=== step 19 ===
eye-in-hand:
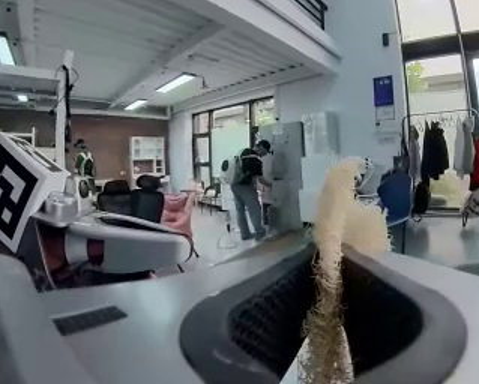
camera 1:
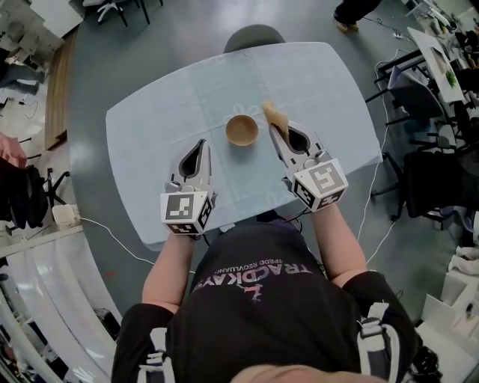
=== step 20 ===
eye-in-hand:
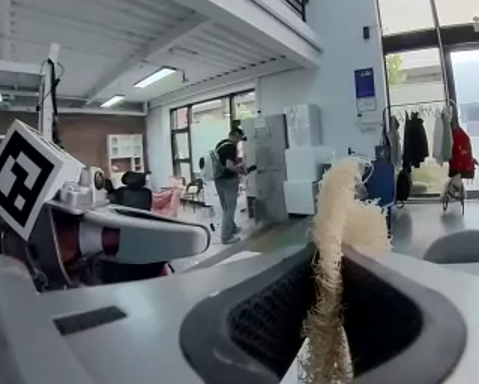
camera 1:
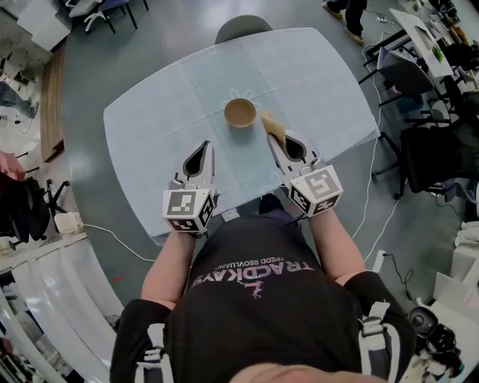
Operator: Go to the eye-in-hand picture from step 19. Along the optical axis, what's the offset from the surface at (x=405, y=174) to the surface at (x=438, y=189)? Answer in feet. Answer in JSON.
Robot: {"estimate_ft": 2.3}
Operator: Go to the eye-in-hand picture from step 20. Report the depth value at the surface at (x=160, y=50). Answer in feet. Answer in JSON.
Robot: {"estimate_ft": 9.0}
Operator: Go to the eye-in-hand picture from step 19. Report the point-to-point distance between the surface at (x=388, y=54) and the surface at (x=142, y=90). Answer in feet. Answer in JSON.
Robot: {"estimate_ft": 16.1}
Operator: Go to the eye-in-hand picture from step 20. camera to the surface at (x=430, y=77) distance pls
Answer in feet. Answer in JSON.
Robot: {"estimate_ft": 7.3}
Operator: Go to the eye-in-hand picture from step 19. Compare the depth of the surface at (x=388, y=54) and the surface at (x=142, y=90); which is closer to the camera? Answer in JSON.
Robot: {"estimate": "surface at (x=388, y=54)"}
